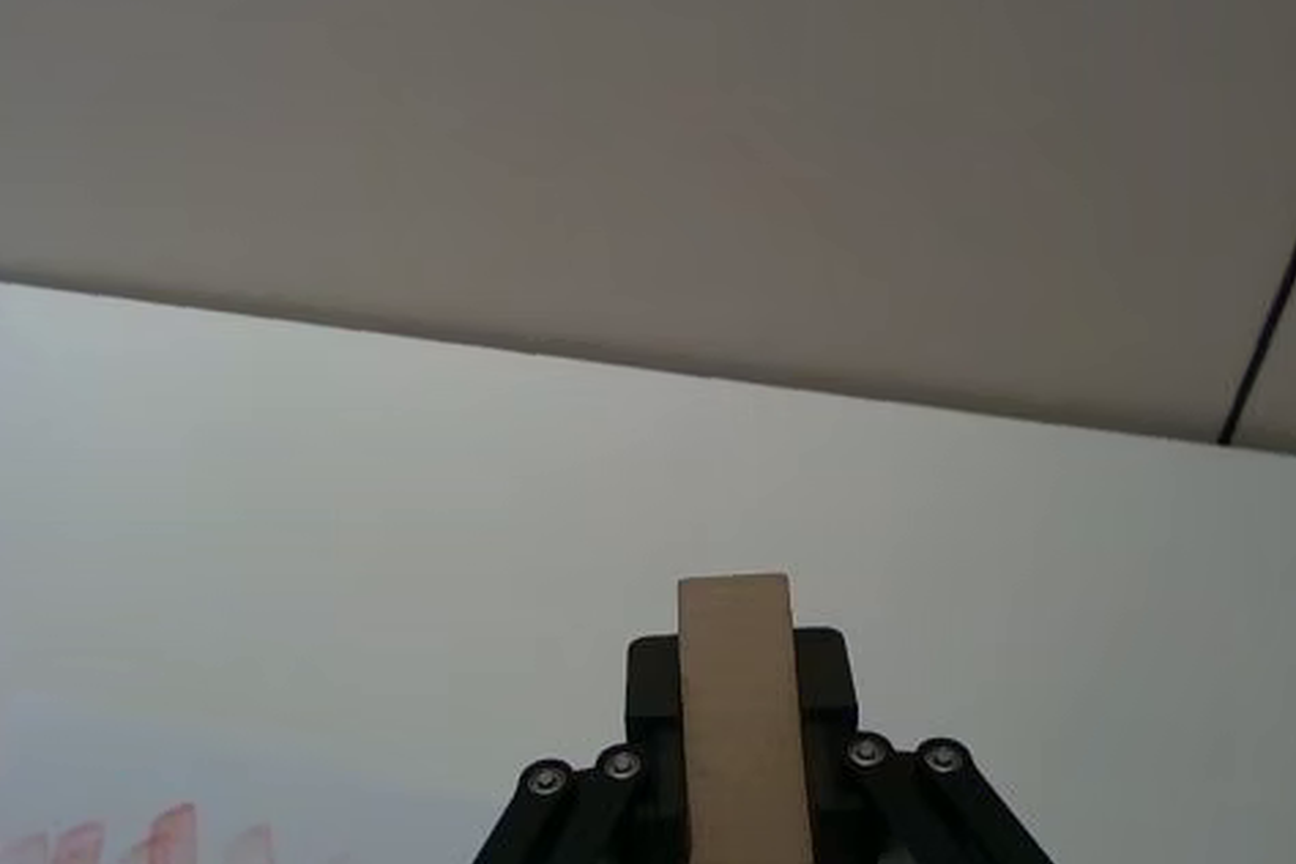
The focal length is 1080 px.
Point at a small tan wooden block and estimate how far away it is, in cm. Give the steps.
Location: (750, 827)
Endpoints: (683, 733), (801, 727)
Apparent size = sqrt((801 - 683)^2 + (733 - 727)^2) = 118 px
True size: about 1.7 cm
Depth = focal length * true size / apparent size = 1080 * 1.7 / 118 = 15.6 cm
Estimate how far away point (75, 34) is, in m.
0.40
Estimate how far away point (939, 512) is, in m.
0.38
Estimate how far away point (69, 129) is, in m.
0.44
